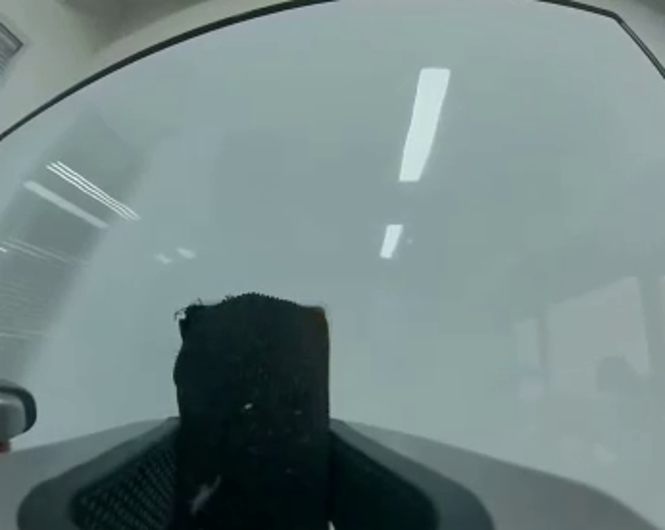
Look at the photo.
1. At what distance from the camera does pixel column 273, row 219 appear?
23.3 cm
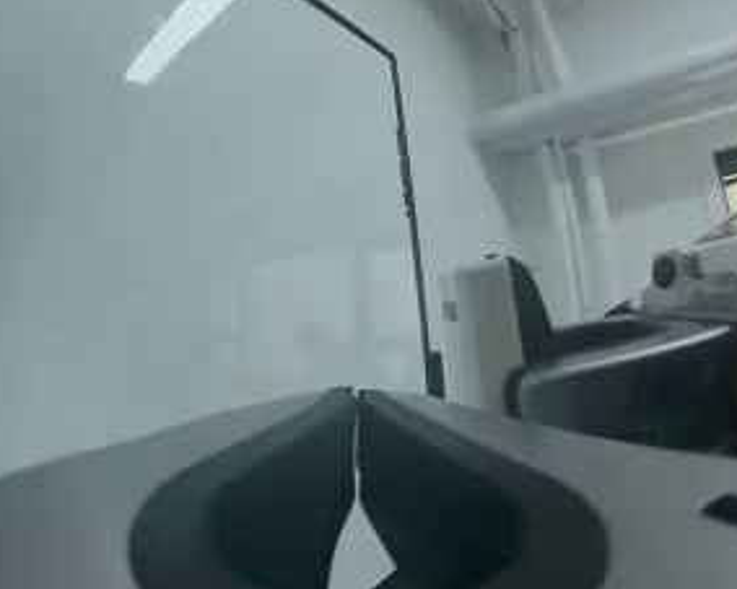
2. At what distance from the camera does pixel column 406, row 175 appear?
68.8 cm
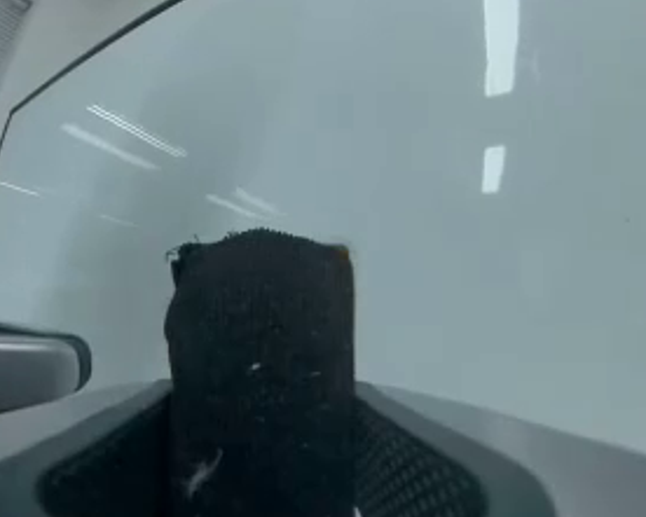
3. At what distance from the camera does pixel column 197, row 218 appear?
33.3 cm
